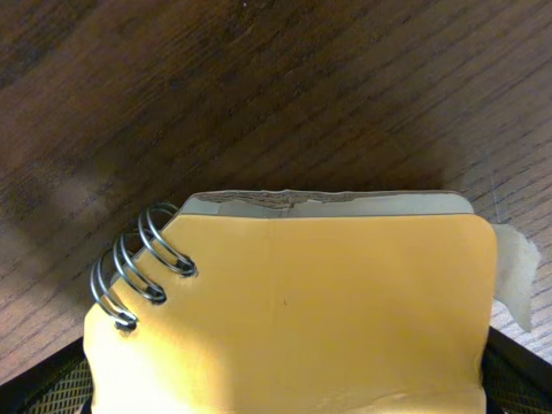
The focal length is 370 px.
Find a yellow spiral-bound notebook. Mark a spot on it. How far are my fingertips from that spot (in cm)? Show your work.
Where the fingertips would meet: pixel (293, 342), depth ≈ 9.5 cm
Yellow spiral-bound notebook: pixel (324, 320), depth ≈ 6.9 cm
Ahead = object depth - fingertip depth = 6.9 - 9.5 = -2.6 cm
Right of the fingertips ≈ 0.6 cm
Down from the fingertips ≈ -1.4 cm
Distance = √(ahead² + right² + down²) = √((-2.6)² + 0.6² + (-1.4)²) = 3.0 cm
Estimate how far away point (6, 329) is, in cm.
9.8
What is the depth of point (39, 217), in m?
0.082
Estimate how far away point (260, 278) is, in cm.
6.8
